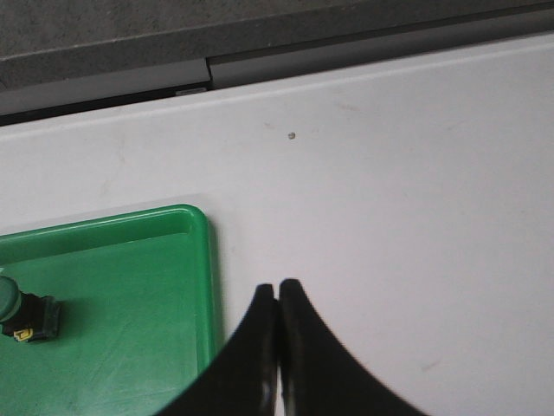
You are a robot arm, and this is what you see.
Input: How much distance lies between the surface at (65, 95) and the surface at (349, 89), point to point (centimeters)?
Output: About 34.5 centimeters.
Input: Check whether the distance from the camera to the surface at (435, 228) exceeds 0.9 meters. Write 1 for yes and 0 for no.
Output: 0
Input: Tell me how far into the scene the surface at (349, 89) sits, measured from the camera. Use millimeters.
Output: About 526 millimeters.
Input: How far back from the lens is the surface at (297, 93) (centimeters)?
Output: About 52.9 centimeters.
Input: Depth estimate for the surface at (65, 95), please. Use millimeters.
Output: About 520 millimeters.
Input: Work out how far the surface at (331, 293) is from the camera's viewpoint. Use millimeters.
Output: About 394 millimeters.
